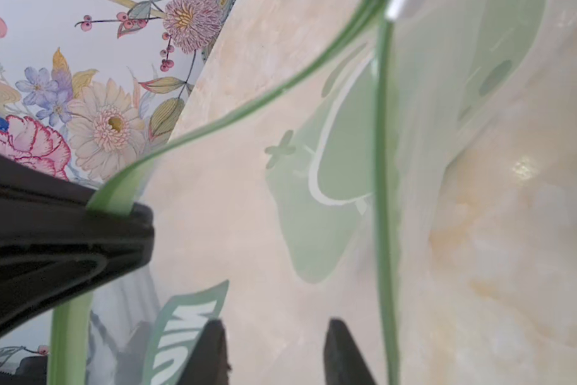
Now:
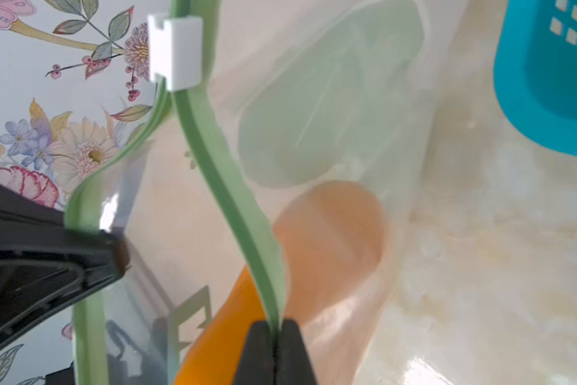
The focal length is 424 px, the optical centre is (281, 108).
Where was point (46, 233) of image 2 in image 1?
moved
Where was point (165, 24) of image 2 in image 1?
moved
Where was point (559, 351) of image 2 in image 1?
out of view
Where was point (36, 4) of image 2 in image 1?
out of view
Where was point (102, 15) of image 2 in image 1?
out of view
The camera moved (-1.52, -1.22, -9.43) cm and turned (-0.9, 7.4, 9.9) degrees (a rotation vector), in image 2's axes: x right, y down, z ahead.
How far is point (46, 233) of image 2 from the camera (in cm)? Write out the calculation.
Match in image 1: it moved, so can't triangulate
Estimated depth ≈ 13.9 cm
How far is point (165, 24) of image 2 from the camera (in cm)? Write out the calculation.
Match in image 1: it moved, so can't triangulate
Estimated depth ≈ 9.4 cm
